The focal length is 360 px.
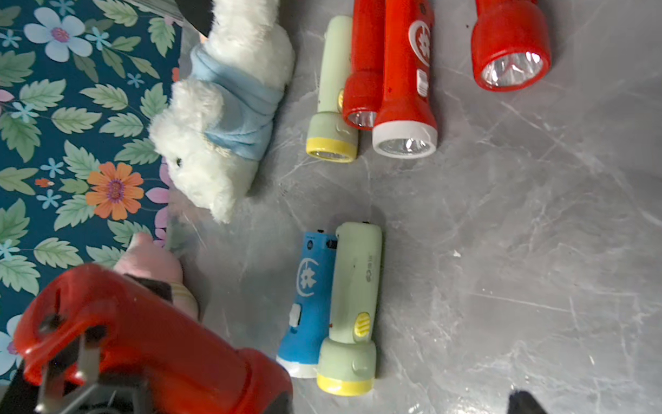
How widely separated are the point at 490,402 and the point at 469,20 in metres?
0.249

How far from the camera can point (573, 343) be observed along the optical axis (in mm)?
183

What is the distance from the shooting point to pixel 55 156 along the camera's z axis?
0.725m

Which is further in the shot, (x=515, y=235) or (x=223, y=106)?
(x=223, y=106)

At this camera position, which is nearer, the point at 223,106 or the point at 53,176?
the point at 223,106

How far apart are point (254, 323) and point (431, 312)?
26.9 centimetres

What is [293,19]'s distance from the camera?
46.4 cm

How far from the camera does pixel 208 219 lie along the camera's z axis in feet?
1.989

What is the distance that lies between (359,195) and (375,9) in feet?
0.484

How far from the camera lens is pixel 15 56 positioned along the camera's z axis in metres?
0.707

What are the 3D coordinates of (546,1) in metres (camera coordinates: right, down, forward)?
(0.138, -0.123, 0.212)

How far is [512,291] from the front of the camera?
0.698 feet

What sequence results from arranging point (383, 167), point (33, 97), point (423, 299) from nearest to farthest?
point (423, 299) < point (383, 167) < point (33, 97)

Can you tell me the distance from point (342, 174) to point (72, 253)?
59.7 centimetres

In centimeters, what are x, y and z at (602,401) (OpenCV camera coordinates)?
(14.2, 9.5, 16.9)

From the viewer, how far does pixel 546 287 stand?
0.645 feet

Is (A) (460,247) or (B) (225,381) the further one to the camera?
(A) (460,247)

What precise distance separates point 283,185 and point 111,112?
0.514 meters

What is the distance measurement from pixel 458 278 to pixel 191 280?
50.1cm

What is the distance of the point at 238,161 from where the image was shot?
0.440 m

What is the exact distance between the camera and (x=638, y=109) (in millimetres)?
167

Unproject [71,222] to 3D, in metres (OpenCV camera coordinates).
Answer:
(-0.446, 0.025, 0.730)

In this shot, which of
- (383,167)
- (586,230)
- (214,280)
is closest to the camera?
(586,230)
